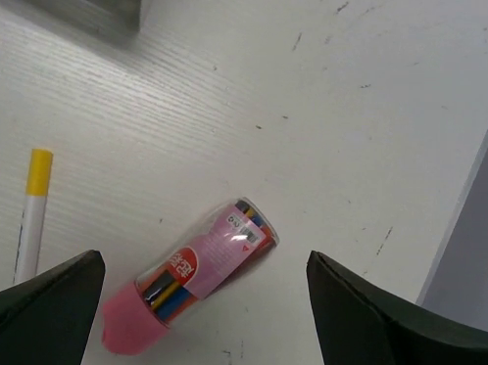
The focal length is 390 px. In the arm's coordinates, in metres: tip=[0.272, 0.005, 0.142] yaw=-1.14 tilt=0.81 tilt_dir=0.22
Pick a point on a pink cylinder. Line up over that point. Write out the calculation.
Pink cylinder: at (191, 276)
Going straight down, the gripper lands at: (172, 221)
Offset right in the picture ≈ 0.008 m
Offset up in the picture ≈ -0.031 m
Picture right, in the arm's axes = (cos(yaw), sin(yaw)) = (cos(-1.14), sin(-1.14)) = (0.418, -0.909)
Picture up, in the arm's axes = (-sin(yaw), cos(yaw)) = (0.909, 0.418)
Move = offset right × picture right + offset up × picture up = 0.008 × (0.418, -0.909) + (-0.031) × (0.909, 0.418) = (-0.025, -0.020) m
Target = tip + move = (0.272, 0.005) + (-0.025, -0.020) = (0.247, -0.015) m
Distance to move = √((-0.025)² + (-0.020)²) = 0.032 m
Lined up to begin with (within 0.02 m)? 0.032 ≥ 0.02, so no
